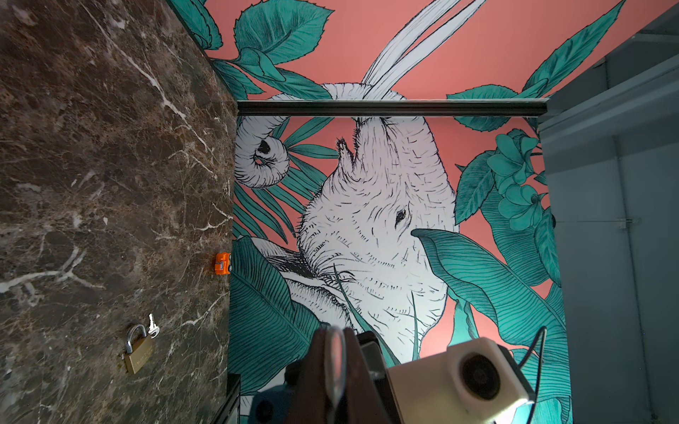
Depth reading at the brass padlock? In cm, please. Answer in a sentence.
The depth is 30.0 centimeters.
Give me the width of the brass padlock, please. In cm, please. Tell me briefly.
Around 3.3 centimeters across.
